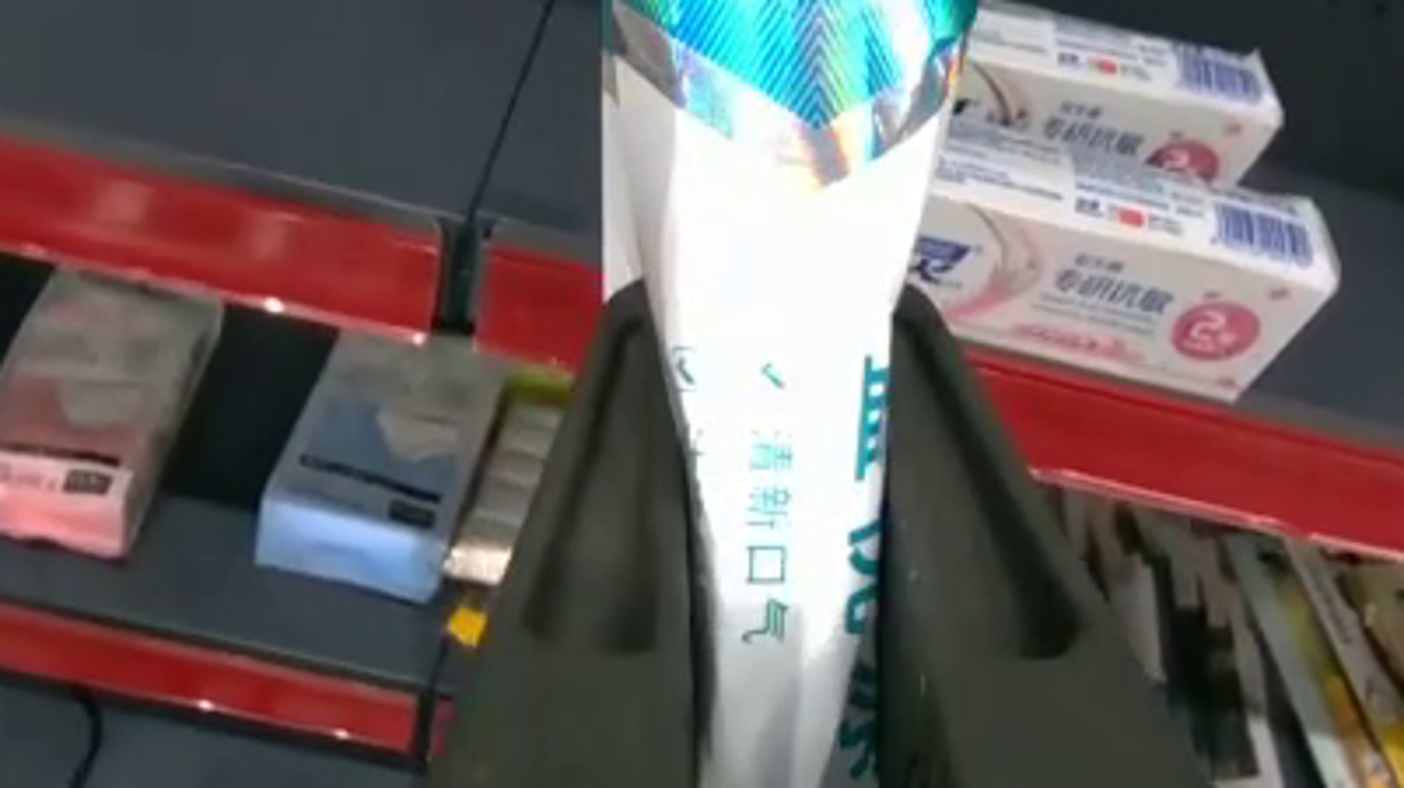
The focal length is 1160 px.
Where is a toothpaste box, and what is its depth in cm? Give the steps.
Location: (1115, 267)
Opposite edges: (1101, 368), (1148, 170)
Apparent size = sqrt((1148 - 1101)^2 + (368 - 170)^2) = 204 px
True size ≈ 6.9 cm
Distance = focal length * true size / apparent size = 1160 * 6.9 / 204 = 39.2 cm
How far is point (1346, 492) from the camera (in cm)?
41.7
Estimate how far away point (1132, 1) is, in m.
0.589
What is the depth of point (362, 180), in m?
0.400
